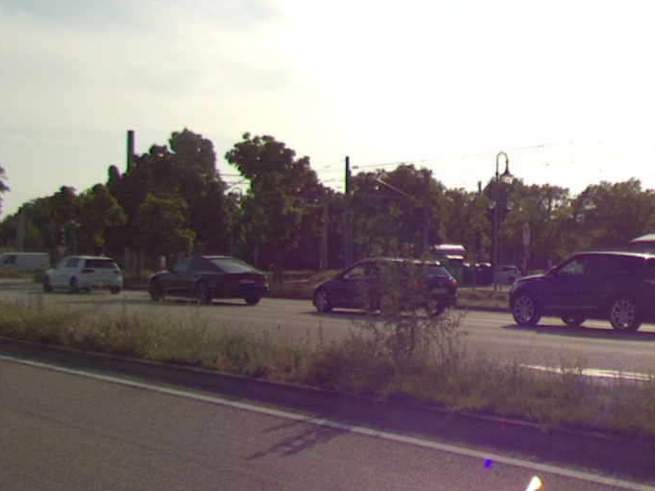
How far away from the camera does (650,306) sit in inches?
699

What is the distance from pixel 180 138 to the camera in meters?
57.6

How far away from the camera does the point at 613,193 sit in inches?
2915

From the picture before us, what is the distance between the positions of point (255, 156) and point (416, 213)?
3257 centimetres

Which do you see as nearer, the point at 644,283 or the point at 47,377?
the point at 47,377

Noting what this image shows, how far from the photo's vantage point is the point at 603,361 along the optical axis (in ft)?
38.4

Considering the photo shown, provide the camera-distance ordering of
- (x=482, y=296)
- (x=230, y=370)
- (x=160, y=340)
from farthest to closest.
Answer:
(x=482, y=296) > (x=160, y=340) > (x=230, y=370)

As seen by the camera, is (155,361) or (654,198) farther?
(654,198)

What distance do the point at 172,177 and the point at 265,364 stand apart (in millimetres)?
46802

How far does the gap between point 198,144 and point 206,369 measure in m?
47.4

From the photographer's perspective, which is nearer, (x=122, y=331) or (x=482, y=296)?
(x=122, y=331)

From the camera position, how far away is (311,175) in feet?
137

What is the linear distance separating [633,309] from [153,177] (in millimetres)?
41731

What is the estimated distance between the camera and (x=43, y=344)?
13840 millimetres

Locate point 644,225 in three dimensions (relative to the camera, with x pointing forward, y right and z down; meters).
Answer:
(73.48, 25.30, -1.57)

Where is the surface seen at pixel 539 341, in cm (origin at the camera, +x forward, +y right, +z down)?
(1520, 342, 154)

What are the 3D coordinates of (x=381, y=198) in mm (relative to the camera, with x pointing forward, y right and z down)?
(73314, 4239, -3473)

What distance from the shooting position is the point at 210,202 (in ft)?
184

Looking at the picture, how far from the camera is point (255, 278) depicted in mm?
29813

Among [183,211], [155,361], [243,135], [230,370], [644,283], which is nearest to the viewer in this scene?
[230,370]

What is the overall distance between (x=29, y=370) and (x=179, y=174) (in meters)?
45.4

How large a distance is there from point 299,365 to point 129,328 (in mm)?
3896

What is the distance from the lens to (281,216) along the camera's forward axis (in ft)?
138
